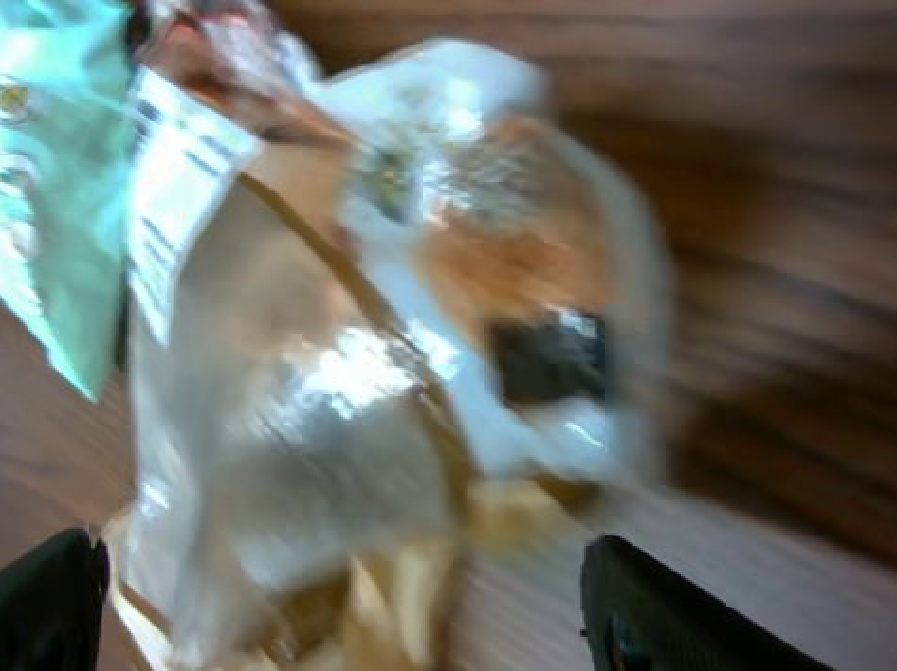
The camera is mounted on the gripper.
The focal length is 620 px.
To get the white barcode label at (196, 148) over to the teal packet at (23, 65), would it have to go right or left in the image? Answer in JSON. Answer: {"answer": "left"}
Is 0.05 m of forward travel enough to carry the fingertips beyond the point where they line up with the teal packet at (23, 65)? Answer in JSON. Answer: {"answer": false}
